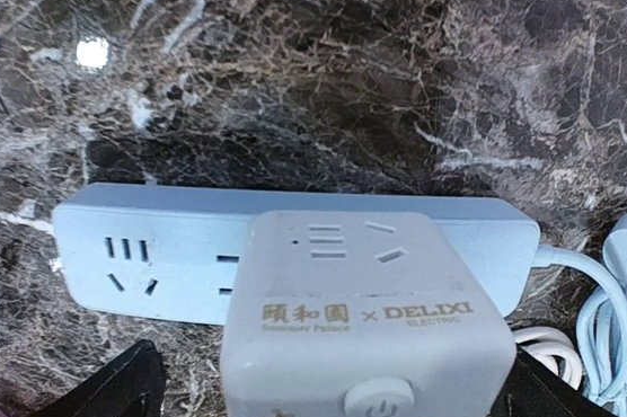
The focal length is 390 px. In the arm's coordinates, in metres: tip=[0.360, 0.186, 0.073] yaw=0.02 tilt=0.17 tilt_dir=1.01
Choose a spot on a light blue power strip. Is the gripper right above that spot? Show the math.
Light blue power strip: at (152, 251)
Spot straight below the gripper: (314, 259)
Error right in the picture ≈ -0.054 m
Error up in the picture ≈ 0.020 m
Picture right, in the arm's axes = (cos(yaw), sin(yaw)) = (cos(0.02), sin(0.02)) = (1.000, 0.020)
Picture up, in the arm's axes = (-sin(yaw), cos(yaw)) = (-0.020, 1.000)
Move = error right × picture right + error up × picture up = -0.054 × (1.000, 0.020) + 0.020 × (-0.020, 1.000) = (-0.054, 0.019) m
New position = tip + move = (0.360, 0.186) + (-0.054, 0.019) = (0.306, 0.205) m
Distance to move = √((-0.054)² + 0.019²) = 0.057 m
Lined up (within 0.02 m)? 0.057 ≥ 0.02, so no
